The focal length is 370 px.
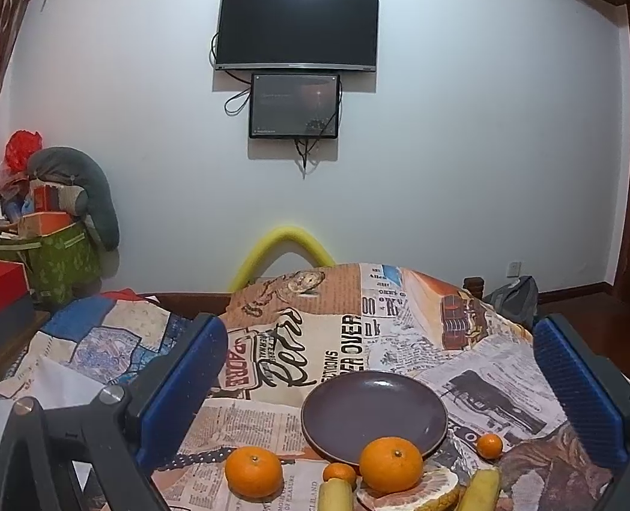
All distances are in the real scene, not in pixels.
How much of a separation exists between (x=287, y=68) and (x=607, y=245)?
2277 millimetres

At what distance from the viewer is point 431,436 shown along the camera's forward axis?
1.376 feet

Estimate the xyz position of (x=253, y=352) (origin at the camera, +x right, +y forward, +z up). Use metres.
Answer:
(-0.115, 0.648, -0.175)

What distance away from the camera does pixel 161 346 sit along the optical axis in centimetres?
99.5

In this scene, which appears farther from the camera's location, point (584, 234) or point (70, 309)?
point (584, 234)

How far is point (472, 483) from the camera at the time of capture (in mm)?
312

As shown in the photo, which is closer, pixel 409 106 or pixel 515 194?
pixel 409 106

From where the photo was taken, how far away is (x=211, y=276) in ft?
5.837

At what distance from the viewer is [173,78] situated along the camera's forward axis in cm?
150.1

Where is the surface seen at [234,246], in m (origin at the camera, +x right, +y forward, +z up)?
(-0.387, 1.745, 0.036)

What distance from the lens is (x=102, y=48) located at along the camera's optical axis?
4.670 ft

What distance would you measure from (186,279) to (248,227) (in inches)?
16.61

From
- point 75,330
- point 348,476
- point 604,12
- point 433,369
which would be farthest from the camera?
point 604,12

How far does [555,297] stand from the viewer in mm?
1983

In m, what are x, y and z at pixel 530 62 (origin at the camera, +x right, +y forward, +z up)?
(1.131, 1.540, 1.033)

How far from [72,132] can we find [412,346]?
1846 mm

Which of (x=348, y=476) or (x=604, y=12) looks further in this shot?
(x=604, y=12)

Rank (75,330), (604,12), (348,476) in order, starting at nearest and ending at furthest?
(348,476), (75,330), (604,12)

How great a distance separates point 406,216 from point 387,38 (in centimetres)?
87.9

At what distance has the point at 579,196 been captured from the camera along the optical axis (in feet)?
5.878

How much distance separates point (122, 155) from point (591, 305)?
284.8 cm

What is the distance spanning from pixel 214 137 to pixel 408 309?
3.996 feet

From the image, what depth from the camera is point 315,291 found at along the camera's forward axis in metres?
0.873
